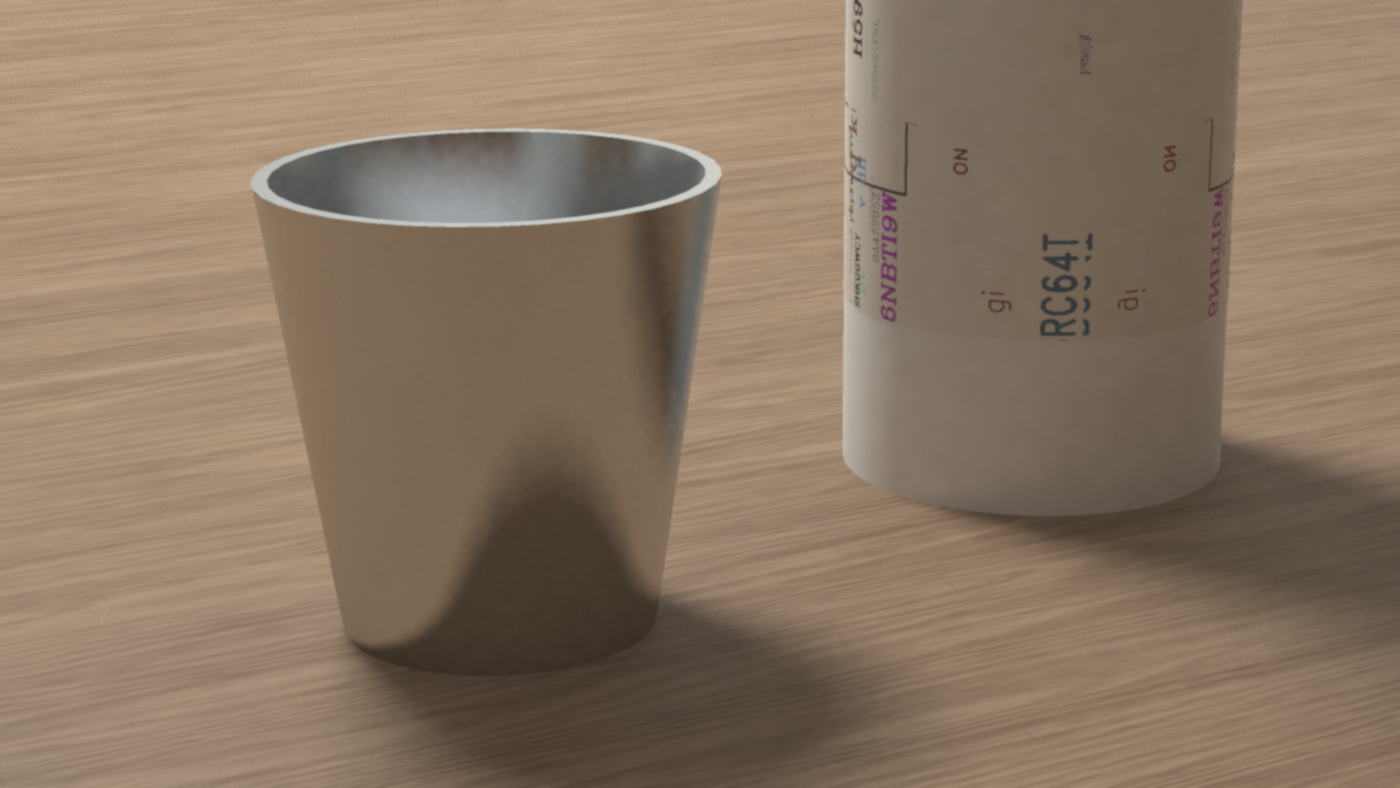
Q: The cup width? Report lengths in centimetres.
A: 7.4 cm
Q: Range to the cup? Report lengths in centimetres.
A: 50.4 cm
